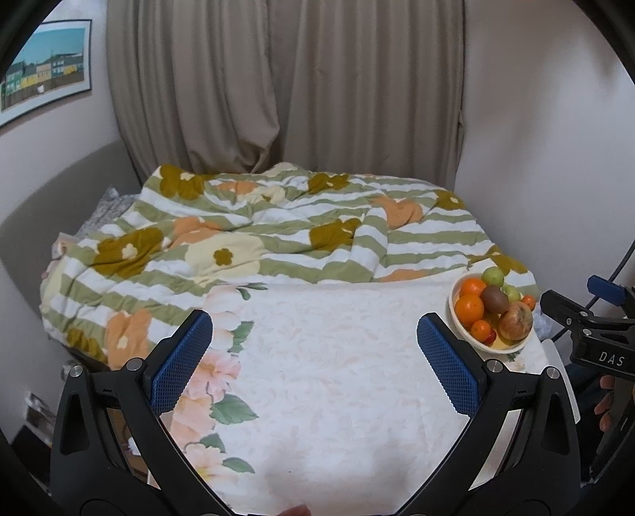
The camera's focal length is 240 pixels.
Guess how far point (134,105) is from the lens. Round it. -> 102cm
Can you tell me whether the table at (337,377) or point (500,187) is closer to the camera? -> The table at (337,377)
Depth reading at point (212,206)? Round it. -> 97cm
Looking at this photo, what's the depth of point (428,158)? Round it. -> 143cm
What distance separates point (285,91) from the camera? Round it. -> 117cm
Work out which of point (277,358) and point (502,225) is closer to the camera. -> Point (277,358)
